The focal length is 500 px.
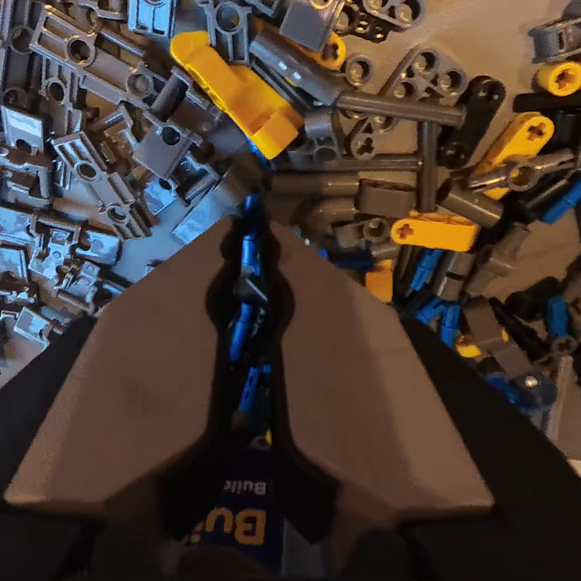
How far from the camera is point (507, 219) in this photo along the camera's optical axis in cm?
14.4

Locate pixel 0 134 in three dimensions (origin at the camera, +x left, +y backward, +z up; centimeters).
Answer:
(8.0, -13.0, 4.3)

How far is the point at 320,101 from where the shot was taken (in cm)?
12.8

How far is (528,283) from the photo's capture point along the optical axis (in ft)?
0.523

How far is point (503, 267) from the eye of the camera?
0.145 m

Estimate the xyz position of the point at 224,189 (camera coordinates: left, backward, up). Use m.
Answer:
(0.019, -0.136, 0.028)

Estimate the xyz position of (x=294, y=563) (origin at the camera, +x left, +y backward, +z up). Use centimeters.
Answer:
(-0.1, -17.0, -8.9)

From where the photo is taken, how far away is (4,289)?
0.532 feet

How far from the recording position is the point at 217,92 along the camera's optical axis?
0.122 metres

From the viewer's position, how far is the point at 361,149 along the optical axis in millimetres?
136

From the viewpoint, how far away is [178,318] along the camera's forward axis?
0.094m

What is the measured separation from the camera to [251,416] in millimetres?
189
